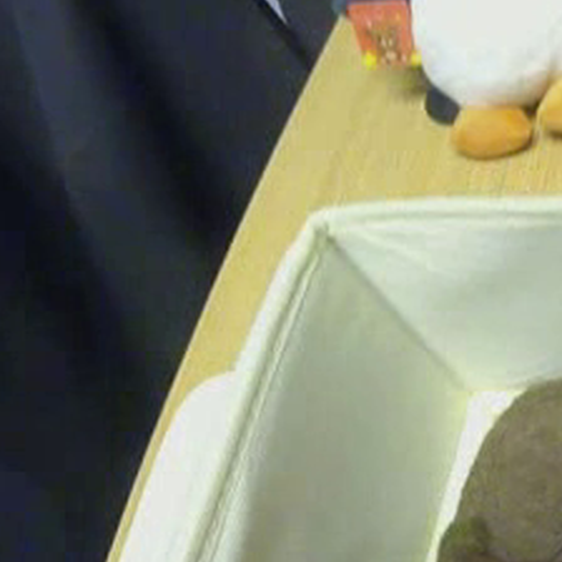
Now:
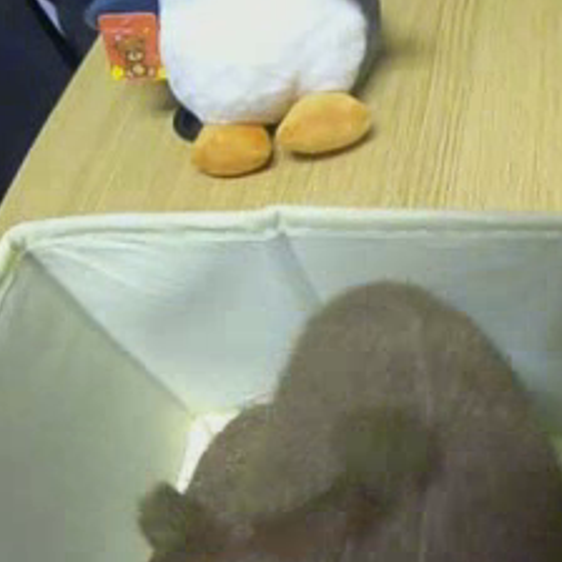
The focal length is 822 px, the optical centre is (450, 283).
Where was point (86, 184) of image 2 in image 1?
[340, 170]
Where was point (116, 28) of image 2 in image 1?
[366, 16]
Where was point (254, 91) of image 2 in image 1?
[513, 73]
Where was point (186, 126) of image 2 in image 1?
[442, 110]
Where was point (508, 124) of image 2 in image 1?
out of view
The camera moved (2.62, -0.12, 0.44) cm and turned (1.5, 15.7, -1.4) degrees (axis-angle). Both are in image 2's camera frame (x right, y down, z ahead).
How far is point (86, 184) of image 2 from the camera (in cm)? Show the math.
Same point in image 1: (340, 170)
Lens distortion: too large to triangulate
Estimated depth ≈ 49.3 cm
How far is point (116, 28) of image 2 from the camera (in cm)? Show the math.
Same point in image 1: (366, 16)
Lens distortion: too large to triangulate
Estimated depth ≈ 42.2 cm
